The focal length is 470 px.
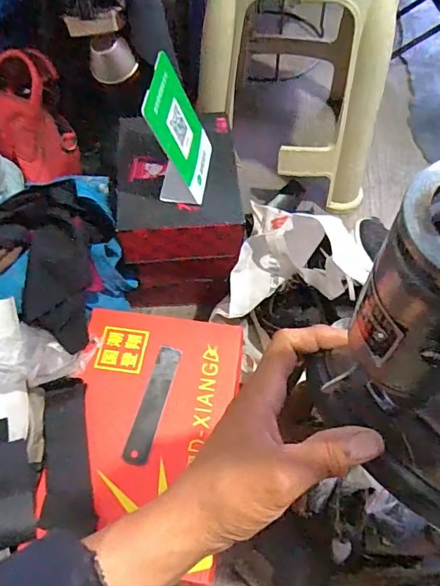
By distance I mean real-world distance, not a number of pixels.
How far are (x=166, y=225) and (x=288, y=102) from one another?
57.0 cm

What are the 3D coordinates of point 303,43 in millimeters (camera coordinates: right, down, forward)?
(182, -545, 1024)

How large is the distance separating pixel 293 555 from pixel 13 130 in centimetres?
79.7

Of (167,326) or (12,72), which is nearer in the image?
(167,326)

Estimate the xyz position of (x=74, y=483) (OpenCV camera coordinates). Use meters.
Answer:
(-0.174, 0.227, 0.559)

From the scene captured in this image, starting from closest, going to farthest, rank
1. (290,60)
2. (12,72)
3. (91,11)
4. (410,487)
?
(410,487), (91,11), (12,72), (290,60)

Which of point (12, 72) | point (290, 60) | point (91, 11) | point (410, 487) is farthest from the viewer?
point (290, 60)

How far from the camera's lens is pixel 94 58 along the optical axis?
0.668 meters

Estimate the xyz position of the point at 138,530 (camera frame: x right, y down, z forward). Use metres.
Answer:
(-0.045, 0.131, 0.258)

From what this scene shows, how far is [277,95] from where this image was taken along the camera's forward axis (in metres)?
1.040

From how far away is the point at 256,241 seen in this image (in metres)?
0.684

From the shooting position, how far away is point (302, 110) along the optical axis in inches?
40.99

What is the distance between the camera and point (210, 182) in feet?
2.122

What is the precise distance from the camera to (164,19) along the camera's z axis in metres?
0.711

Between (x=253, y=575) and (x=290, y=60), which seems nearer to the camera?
(x=253, y=575)

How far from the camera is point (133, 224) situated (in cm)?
62.7

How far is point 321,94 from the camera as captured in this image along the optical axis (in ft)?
3.476

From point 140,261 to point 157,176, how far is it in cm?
12.1

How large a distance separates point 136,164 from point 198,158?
0.091 m

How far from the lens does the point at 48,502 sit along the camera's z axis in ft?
1.781

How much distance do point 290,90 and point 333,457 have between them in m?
0.949

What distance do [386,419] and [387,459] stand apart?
0.91 inches

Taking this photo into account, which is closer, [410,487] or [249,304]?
[410,487]
